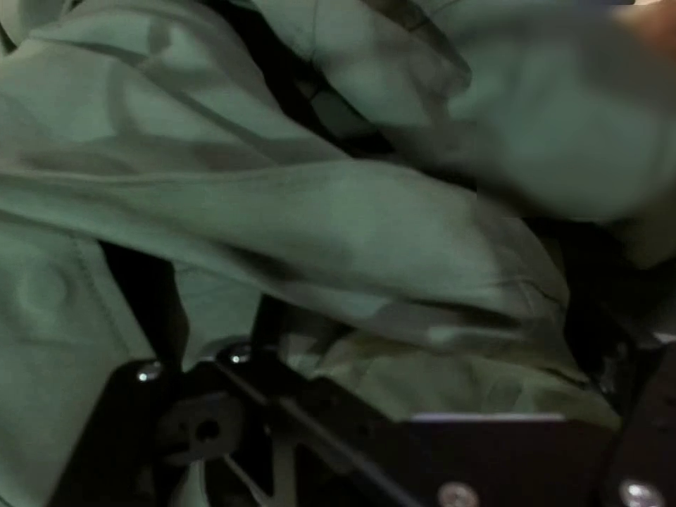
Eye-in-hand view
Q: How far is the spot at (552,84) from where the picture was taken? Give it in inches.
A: Roughly 6.2 in
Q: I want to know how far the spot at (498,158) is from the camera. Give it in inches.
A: Roughly 6.4 in
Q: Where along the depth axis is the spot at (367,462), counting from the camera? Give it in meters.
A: Roughly 0.076 m
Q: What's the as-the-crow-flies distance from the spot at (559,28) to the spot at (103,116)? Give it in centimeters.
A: Roughly 13.5 cm
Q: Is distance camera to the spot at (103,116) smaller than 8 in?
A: Yep
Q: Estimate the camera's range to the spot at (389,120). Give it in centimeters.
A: Roughly 16.3 cm
